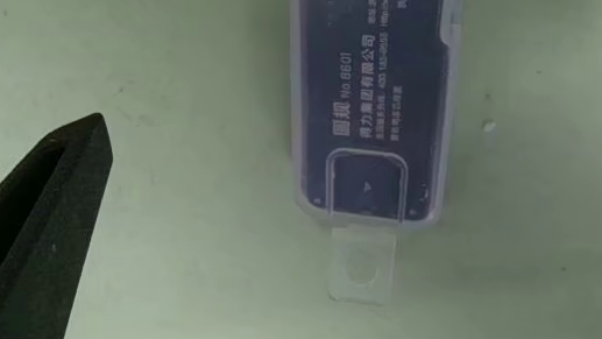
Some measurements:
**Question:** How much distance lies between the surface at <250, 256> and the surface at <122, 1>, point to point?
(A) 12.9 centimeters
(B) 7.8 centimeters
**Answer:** B

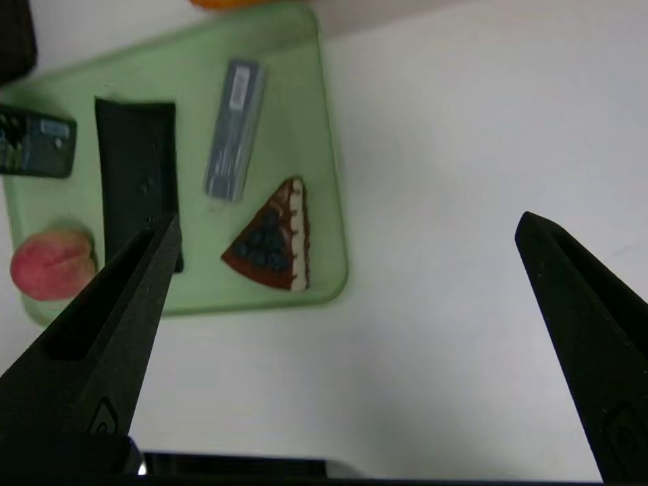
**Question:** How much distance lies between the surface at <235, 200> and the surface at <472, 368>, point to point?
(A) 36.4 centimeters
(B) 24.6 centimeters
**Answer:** B

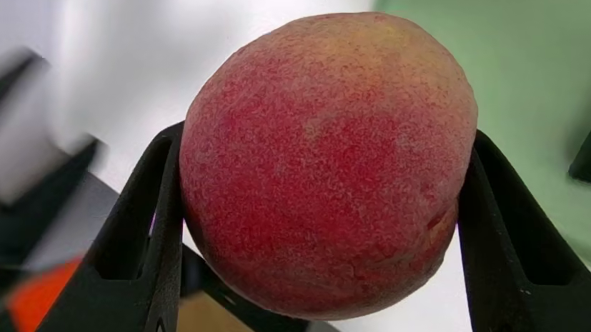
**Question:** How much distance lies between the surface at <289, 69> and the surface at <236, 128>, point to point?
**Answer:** 1.5 centimeters

